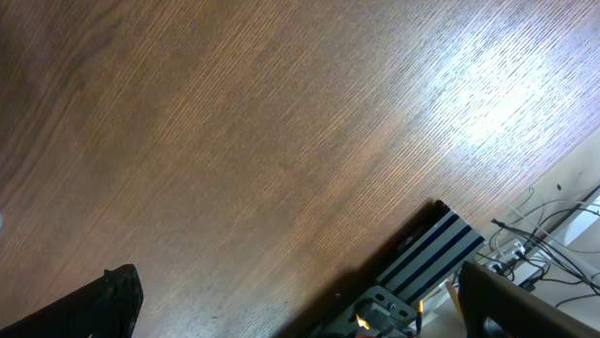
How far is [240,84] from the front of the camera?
0.265 metres

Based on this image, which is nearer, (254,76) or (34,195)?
(254,76)

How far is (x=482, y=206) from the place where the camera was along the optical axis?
1.038ft

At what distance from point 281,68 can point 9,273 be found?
1.157 ft

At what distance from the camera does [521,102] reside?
0.281m

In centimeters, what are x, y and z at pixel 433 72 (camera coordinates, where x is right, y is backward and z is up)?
(11.3, -26.9, 8.2)

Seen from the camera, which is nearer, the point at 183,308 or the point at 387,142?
the point at 387,142

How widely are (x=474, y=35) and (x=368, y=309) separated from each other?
0.892 ft

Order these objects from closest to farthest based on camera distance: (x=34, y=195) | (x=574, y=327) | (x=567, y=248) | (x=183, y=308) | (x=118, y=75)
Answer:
(x=574, y=327) → (x=118, y=75) → (x=34, y=195) → (x=183, y=308) → (x=567, y=248)

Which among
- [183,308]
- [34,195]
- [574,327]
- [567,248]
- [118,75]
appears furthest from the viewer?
[567,248]

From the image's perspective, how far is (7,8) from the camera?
9.31 inches

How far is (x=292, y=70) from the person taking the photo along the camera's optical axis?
0.863 feet

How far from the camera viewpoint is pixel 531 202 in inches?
42.75

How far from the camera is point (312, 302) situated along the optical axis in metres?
0.350

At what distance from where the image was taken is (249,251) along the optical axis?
324mm

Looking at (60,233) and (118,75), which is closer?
(118,75)

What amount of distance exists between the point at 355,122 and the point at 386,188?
7.3 cm

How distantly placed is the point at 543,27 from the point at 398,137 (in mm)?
143

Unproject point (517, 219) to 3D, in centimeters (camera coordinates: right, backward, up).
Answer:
(75.0, -110.1, -17.4)

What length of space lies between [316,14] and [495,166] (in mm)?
216

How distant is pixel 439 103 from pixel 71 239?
0.376 meters

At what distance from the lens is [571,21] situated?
0.259 meters

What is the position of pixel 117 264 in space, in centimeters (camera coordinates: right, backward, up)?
(-19.0, -32.3, -9.9)
